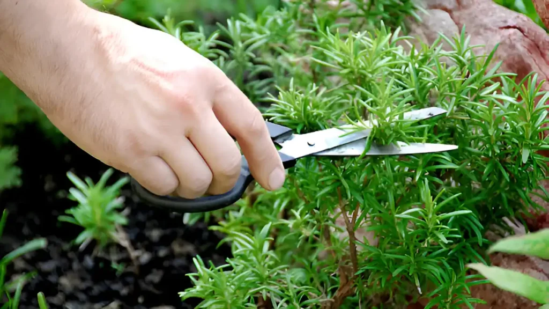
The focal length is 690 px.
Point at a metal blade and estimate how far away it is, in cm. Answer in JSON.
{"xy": [338, 135], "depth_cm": 44.5}
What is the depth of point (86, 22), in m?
0.402
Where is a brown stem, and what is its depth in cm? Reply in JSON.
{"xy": [349, 230], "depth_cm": 47.6}
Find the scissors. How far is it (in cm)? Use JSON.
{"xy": [297, 151], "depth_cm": 45.0}
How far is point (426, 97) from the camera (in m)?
0.484
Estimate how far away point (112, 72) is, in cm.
39.0
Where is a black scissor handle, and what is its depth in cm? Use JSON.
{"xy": [212, 199], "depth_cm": 43.3}
